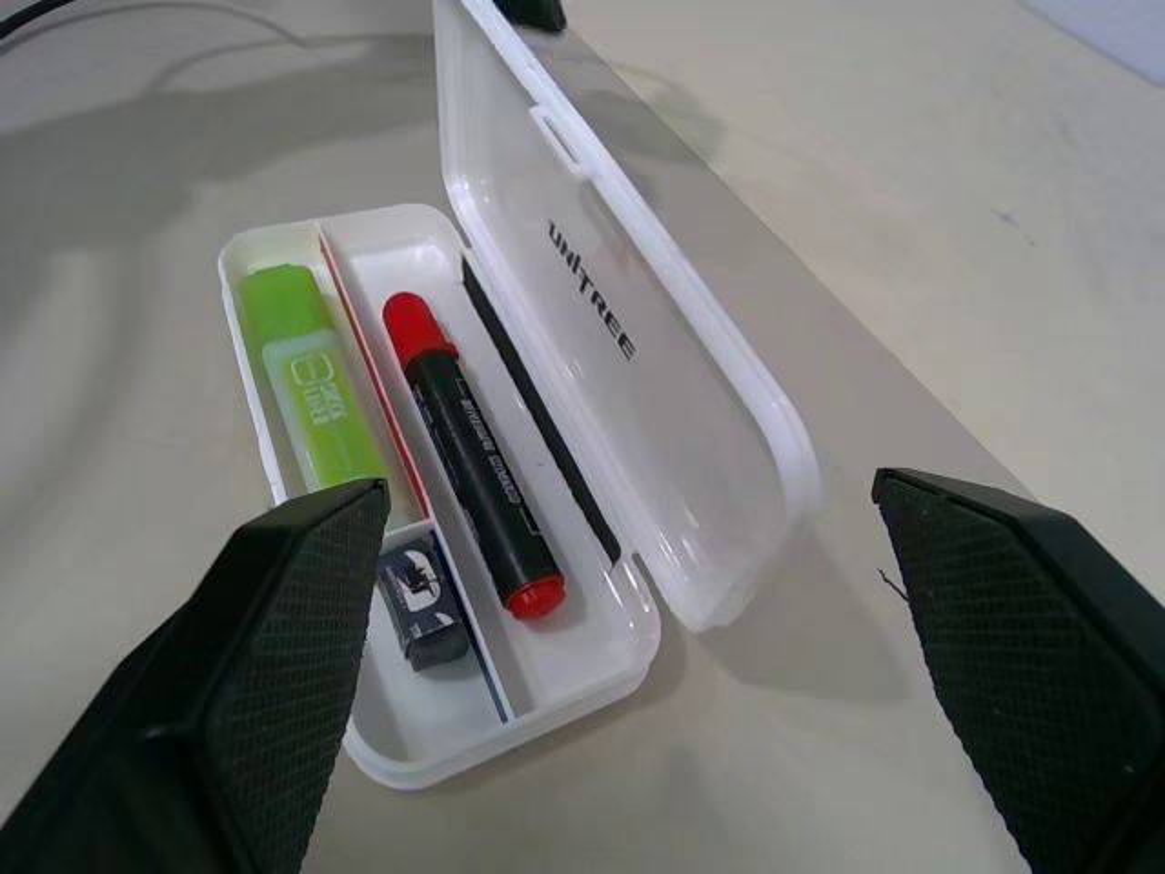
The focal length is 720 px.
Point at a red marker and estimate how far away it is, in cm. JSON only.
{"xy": [468, 456], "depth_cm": 21.2}
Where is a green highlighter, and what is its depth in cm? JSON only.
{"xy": [312, 377], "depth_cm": 22.2}
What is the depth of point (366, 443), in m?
0.214
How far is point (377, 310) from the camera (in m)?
0.256
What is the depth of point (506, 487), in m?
0.207
